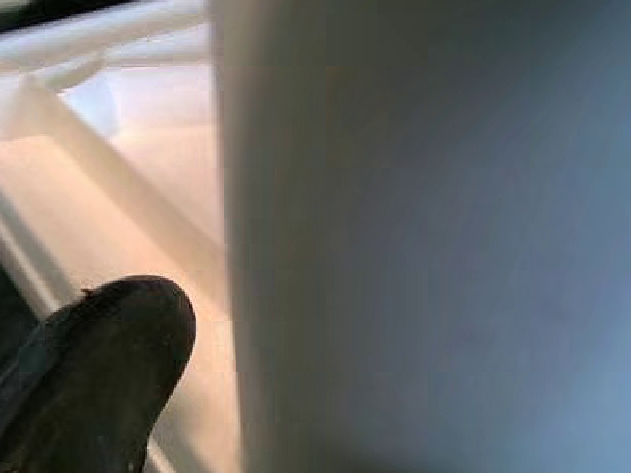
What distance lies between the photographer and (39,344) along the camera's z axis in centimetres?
7.2

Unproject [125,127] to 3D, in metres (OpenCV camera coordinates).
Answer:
(-0.079, -0.046, 0.271)

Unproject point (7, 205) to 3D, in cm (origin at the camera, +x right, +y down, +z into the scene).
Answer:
(-10.3, -1.0, 21.7)

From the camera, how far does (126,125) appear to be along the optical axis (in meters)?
0.272

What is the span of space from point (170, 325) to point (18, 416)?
0.028 m

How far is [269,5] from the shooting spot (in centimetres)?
7.9

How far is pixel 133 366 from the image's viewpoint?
0.079 metres

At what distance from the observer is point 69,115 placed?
0.269 meters

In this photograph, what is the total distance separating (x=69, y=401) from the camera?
0.067 m

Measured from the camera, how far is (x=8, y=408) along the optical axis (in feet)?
0.208

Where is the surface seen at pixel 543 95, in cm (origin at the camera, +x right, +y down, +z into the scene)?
(2.2, -1.3, 6.1)

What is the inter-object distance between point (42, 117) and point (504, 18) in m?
0.242

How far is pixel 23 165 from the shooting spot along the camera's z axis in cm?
23.8

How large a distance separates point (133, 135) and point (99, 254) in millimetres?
83

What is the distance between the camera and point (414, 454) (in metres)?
0.059

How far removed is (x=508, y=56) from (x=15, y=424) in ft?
0.193
